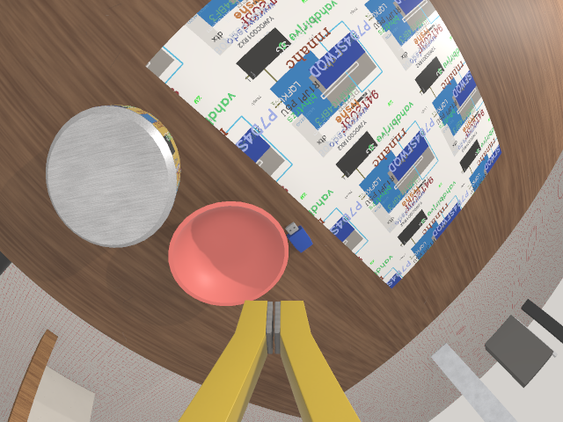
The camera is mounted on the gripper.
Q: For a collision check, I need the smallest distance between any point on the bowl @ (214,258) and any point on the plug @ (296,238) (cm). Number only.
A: 1.4
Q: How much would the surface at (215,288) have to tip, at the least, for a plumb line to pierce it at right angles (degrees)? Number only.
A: 57
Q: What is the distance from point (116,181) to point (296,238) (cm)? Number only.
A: 13.2
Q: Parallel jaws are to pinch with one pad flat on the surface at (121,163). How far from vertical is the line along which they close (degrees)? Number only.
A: 0
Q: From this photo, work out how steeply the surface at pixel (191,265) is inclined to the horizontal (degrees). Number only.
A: 49
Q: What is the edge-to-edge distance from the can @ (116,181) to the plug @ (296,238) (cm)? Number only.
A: 8.3
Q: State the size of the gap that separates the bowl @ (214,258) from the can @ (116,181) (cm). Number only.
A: 0.9
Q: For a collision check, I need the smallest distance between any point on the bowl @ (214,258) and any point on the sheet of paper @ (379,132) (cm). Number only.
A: 2.6
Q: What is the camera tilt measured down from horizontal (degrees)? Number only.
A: 63
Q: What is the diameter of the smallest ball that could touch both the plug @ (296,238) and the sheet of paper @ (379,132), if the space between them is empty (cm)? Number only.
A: 1.2
